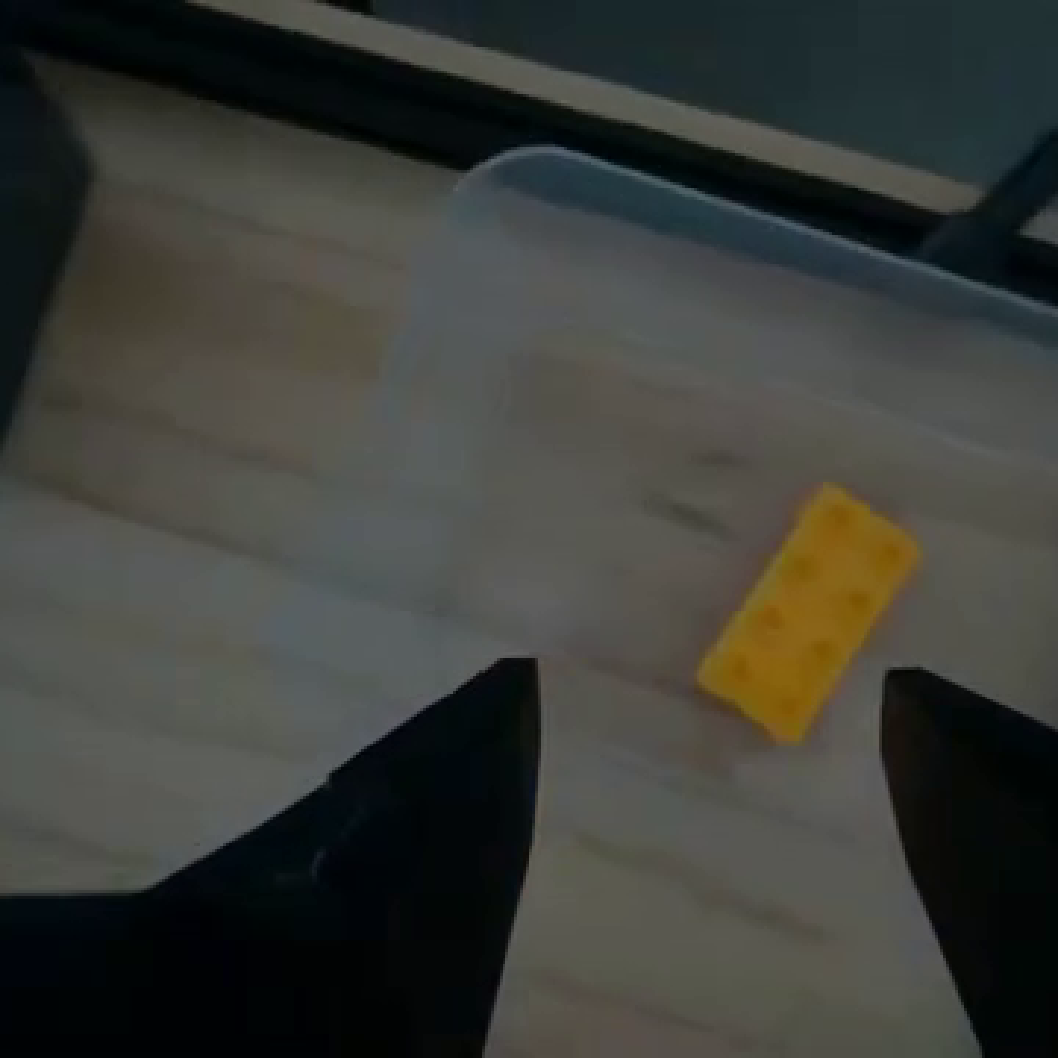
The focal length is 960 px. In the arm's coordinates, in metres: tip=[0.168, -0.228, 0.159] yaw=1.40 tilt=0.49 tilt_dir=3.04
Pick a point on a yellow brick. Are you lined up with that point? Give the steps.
Yellow brick: pixel (783, 650)
Spot straight below the gripper: (691, 673)
Error right in the picture ~ 0.024 m
Error up in the picture ~ 0.006 m
Picture right, in the arm's axes = (cos(yaw), sin(yaw)) = (cos(1.40), sin(1.40)) = (0.170, 0.985)
Picture up, in the arm's axes = (-sin(yaw), cos(yaw)) = (-0.985, 0.170)
Move = error right * picture right + error up * picture up = 0.024 * (0.170, 0.985) + 0.006 * (-0.985, 0.170) = (-0.002, 0.025) m
New position = tip + move = (0.168, -0.228) + (-0.002, 0.025) = (0.166, -0.203) m
Distance to move = sqrt((-0.002)**2 + 0.025**2) = 0.025 m
Lined up (within 0.02 m)? 0.025 >= 0.02, so no
